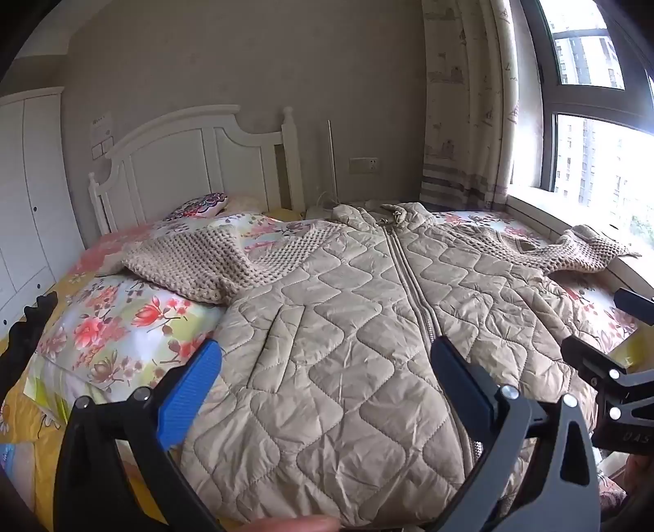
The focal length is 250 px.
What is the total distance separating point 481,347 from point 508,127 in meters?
0.725

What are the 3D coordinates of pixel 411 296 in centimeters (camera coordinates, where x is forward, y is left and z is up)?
(34.2, -12.0, -3.9)

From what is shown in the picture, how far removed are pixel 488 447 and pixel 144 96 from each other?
1859 millimetres

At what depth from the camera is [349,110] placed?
3.680 feet

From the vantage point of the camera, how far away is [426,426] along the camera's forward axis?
163mm

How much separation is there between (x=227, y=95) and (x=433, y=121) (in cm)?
105.4

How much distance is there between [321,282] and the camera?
15.32 inches

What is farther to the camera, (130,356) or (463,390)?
(130,356)

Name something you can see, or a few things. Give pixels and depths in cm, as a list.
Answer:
- white headboard [196,164]: 117.5 cm
- beige quilted jacket [348,327]: 28.3 cm
- floral cover [123,323]: 28.5 cm

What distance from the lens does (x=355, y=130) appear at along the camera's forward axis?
1173 mm

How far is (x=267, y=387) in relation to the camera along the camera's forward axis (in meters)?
0.218

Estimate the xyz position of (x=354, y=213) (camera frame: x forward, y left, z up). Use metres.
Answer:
(0.584, -0.066, 0.132)

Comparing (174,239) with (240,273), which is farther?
(174,239)

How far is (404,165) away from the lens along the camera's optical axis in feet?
4.144

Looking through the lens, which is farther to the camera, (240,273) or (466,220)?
(466,220)

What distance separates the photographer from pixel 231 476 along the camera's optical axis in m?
0.141

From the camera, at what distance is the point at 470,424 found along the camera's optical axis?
6.1 centimetres

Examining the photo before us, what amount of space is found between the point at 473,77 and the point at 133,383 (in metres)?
1.201
